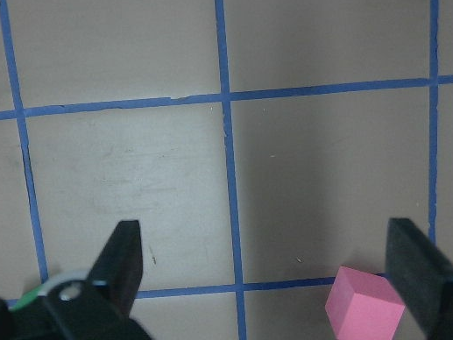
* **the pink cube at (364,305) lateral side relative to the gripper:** right
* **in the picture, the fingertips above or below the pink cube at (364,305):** above
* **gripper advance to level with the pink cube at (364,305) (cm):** 25.2
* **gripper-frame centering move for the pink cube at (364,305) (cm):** right: 12.4 / down: 21.0
